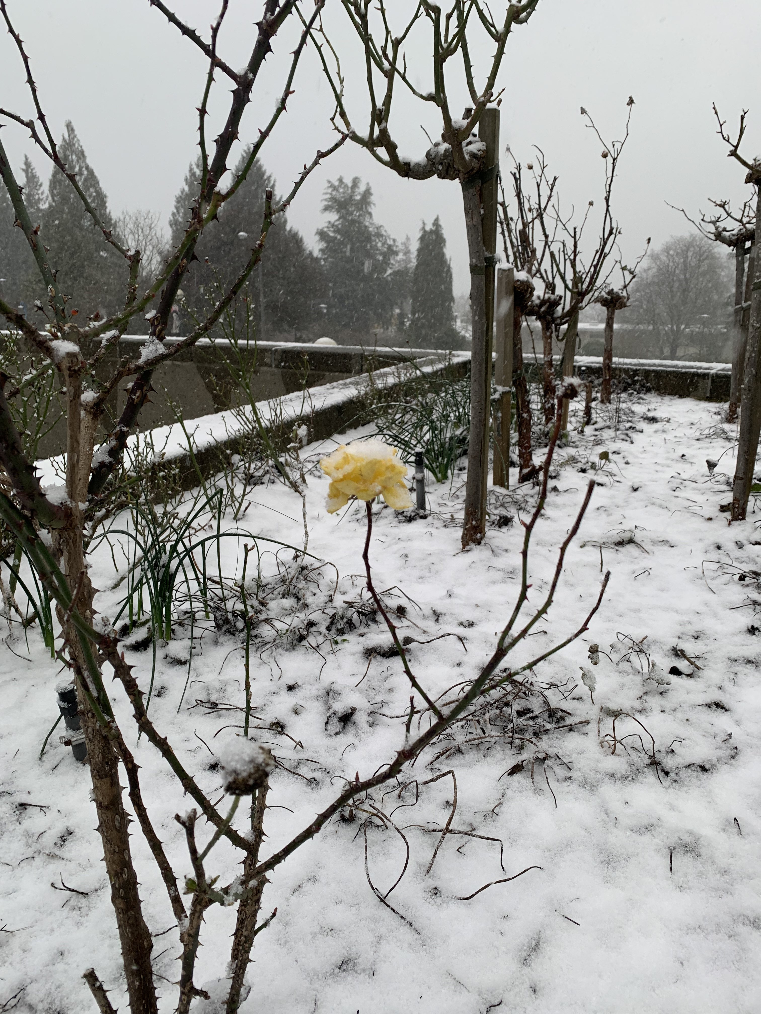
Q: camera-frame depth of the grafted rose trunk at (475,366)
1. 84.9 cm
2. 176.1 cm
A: 2
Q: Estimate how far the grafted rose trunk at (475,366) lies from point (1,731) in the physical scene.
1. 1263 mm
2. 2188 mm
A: 1
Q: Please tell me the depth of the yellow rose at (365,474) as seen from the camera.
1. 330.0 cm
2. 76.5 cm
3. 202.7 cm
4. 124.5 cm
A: 2
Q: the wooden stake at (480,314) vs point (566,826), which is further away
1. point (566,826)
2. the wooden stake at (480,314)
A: 2
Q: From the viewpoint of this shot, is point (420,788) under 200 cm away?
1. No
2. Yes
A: 2
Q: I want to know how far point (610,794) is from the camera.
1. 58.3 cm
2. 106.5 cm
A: 2
